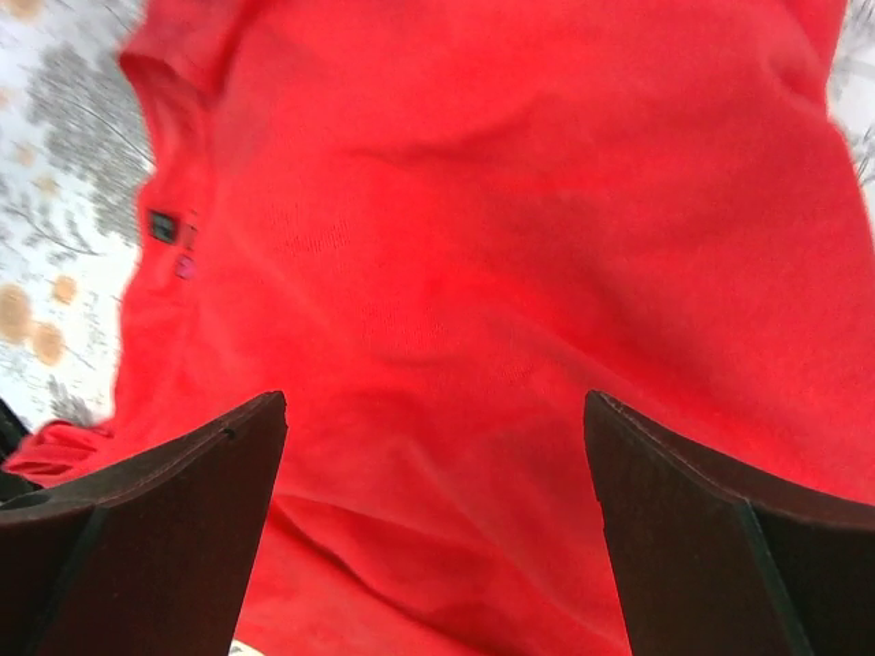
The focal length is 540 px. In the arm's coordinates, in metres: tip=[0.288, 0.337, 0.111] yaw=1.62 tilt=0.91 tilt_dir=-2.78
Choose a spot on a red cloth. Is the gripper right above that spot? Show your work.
Red cloth: pixel (472, 212)
Where the gripper would land: (503, 377)
Error right in the picture ≈ -0.015 m
Error up in the picture ≈ 0.069 m
Picture right, in the arm's axes = (cos(yaw), sin(yaw)) = (cos(1.62), sin(1.62)) = (-0.049, 0.999)
Picture up, in the arm's axes = (-sin(yaw), cos(yaw)) = (-0.999, -0.049)
Move = error right * picture right + error up * picture up = -0.015 * (-0.049, 0.999) + 0.069 * (-0.999, -0.049) = (-0.068, -0.018) m
Goal = tip + move = (0.288, 0.337) + (-0.068, -0.018) = (0.220, 0.319) m
Length of the move = sqrt((-0.068)^2 + (-0.018)^2) = 0.070 m
Lined up (within 0.02 m)? 0.070 >= 0.02, so no
